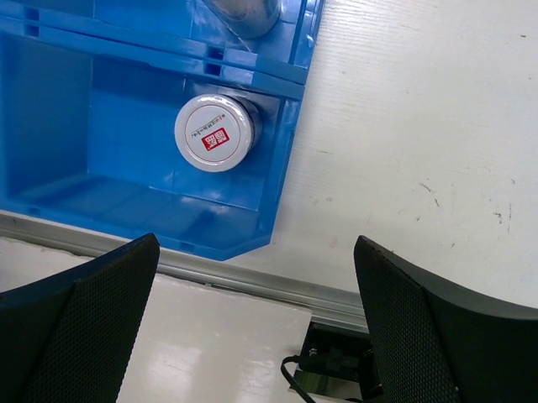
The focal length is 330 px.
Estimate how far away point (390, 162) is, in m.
0.35
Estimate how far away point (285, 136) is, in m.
0.30
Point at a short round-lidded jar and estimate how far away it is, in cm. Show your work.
Location: (217, 130)
Endpoints: (218, 95), (218, 171)
Span in the image = 171 - 95 = 76 px
Real span ~ 5.9 cm
Depth = focal length * real span / span in the image = 330 * 5.9 / 76 = 25.6 cm
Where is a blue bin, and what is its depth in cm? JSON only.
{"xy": [92, 159], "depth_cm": 37.4}
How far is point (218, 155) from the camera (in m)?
0.26
